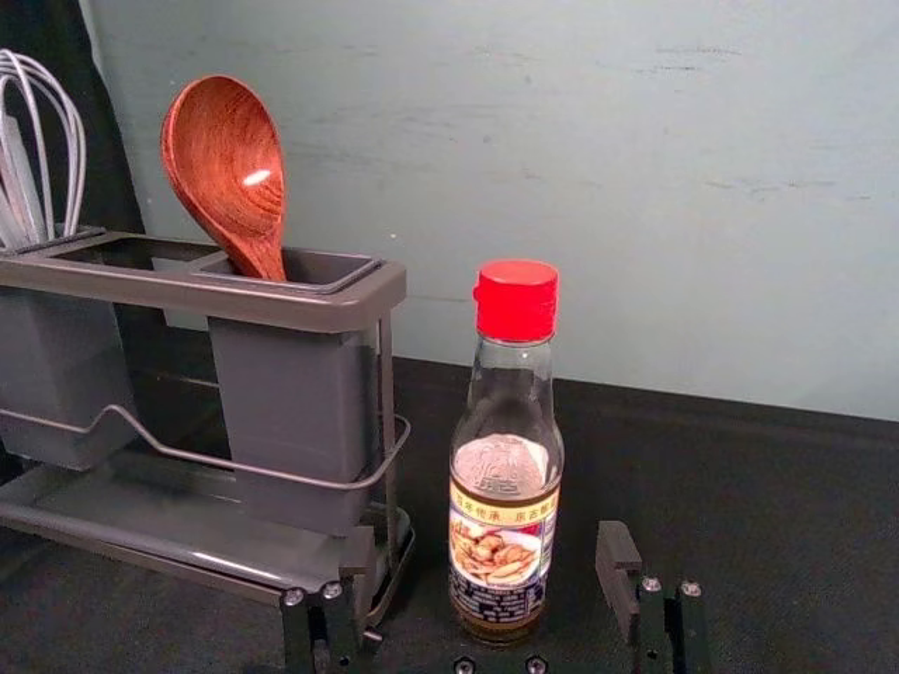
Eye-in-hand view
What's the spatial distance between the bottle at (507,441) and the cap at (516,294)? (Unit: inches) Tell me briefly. I'd say 2.4 in.
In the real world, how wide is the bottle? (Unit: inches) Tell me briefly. Probably around 1.8 in.
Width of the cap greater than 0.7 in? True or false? true
